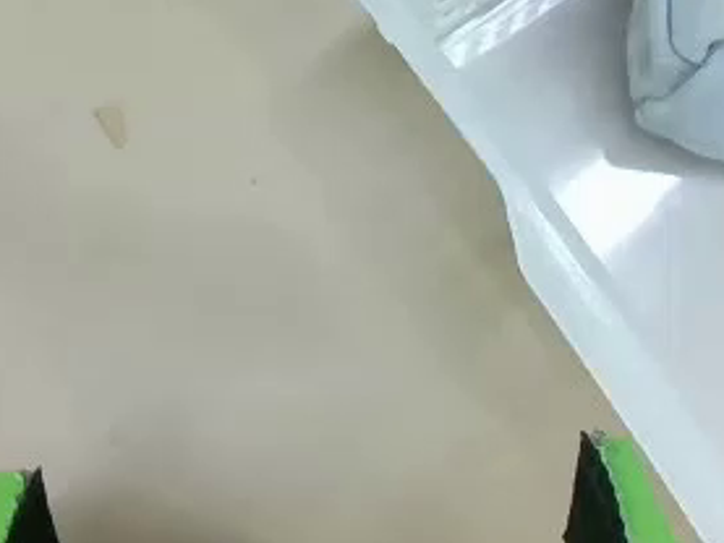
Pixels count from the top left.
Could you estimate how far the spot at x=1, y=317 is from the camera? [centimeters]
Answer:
roughly 24.9 cm
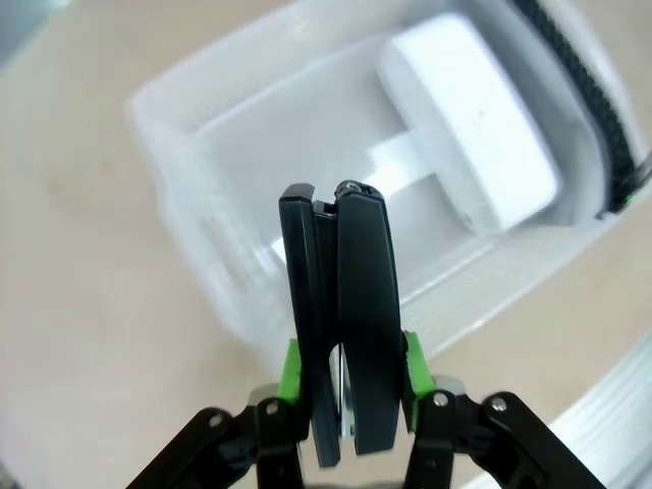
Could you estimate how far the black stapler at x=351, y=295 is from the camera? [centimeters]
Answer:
roughly 11.6 cm
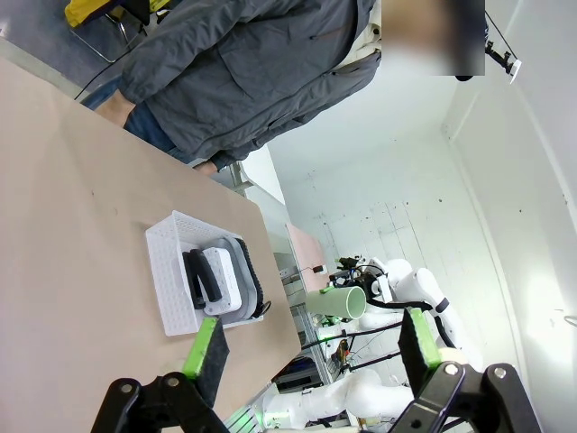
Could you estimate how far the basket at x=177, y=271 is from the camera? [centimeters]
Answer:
roughly 51.0 cm
